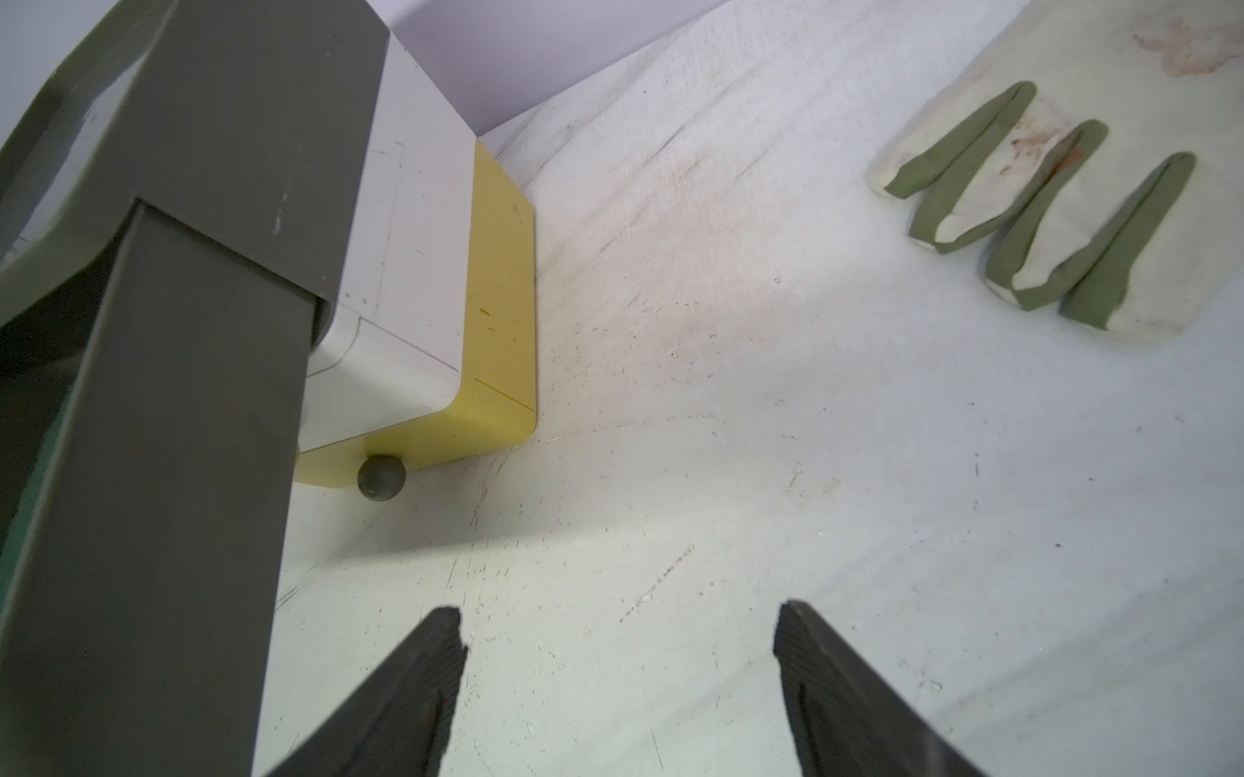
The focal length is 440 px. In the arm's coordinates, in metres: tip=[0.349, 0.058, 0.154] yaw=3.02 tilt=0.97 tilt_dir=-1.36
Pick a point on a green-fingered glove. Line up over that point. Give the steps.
Green-fingered glove: at (1082, 138)
Spot straight below the gripper: (739, 612)
Offset right in the picture ≈ 0.184 m
Offset up in the picture ≈ 0.192 m
Picture right, in the arm's axes = (cos(yaw), sin(yaw)) = (cos(3.02), sin(3.02)) = (-0.993, 0.121)
Picture up, in the arm's axes = (-sin(yaw), cos(yaw)) = (-0.121, -0.993)
Move = offset right × picture right + offset up × picture up = 0.184 × (-0.993, 0.121) + 0.192 × (-0.121, -0.993) = (-0.206, -0.168) m
Target = tip + move = (0.349, 0.058) + (-0.206, -0.168) = (0.143, -0.110) m
Length of the move = √((-0.206)² + (-0.168)²) = 0.266 m
Already lined up (within 0.02 m)? 0.266 ≥ 0.02, so no
